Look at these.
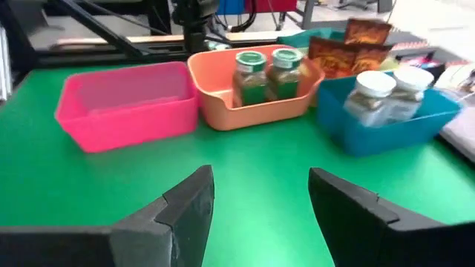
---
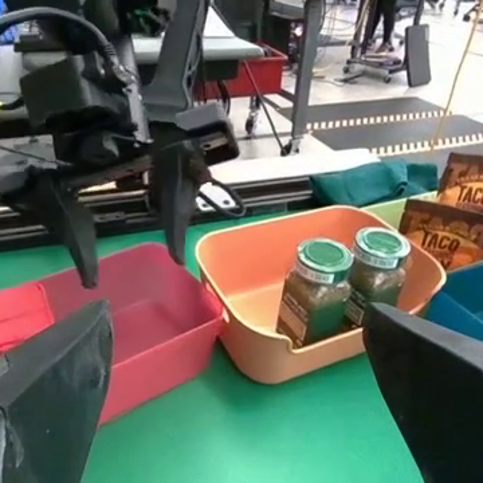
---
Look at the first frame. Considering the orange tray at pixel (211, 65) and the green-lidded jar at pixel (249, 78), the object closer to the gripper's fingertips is the green-lidded jar.
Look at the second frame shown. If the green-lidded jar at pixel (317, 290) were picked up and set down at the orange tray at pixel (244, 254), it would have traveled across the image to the left.
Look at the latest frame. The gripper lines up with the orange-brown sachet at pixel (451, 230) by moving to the right.
